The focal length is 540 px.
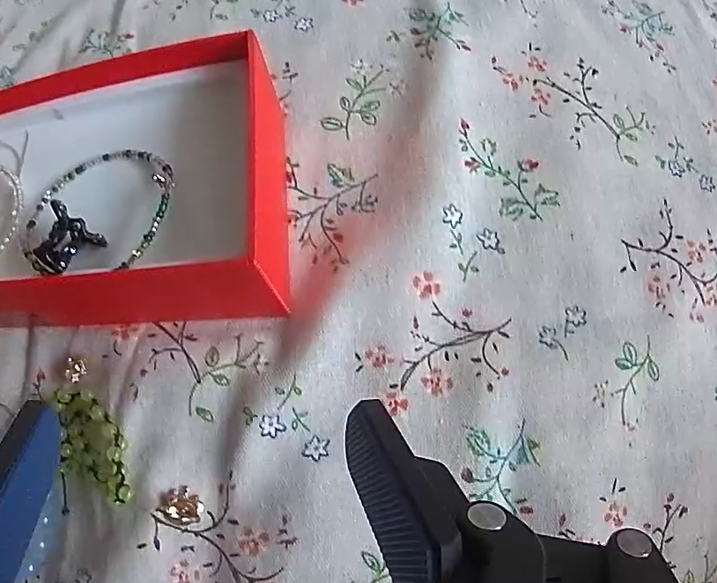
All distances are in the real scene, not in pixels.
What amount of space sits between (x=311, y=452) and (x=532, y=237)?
0.120 meters

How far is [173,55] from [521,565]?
0.644 feet

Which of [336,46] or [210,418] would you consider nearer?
[210,418]

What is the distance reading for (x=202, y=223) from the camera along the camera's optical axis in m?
0.174

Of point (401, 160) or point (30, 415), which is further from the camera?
point (401, 160)

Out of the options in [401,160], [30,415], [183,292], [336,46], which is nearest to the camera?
[30,415]

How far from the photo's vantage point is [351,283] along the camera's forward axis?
203 mm

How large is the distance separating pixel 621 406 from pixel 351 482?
0.356 feet

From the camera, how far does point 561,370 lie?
0.196 metres

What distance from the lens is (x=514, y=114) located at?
9.22 inches

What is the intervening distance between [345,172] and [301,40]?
0.079 m

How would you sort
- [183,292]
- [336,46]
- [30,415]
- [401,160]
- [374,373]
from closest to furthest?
[30,415] → [183,292] → [374,373] → [401,160] → [336,46]

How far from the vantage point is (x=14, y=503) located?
74 millimetres

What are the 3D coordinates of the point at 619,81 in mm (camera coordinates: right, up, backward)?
(139, 100, -239)

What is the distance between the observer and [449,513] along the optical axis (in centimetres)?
8.3

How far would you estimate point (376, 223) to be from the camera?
0.699 ft

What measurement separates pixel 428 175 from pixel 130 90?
0.409 ft

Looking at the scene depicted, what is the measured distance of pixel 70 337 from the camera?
0.207 m

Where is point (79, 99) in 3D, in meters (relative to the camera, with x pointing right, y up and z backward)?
(-0.112, 0.081, -0.193)

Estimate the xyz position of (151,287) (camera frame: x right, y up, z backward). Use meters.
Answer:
(-0.066, 0.001, -0.165)

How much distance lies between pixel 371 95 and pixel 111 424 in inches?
7.11

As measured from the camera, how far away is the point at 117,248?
0.174 m

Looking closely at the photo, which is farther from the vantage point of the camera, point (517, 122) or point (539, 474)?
point (517, 122)
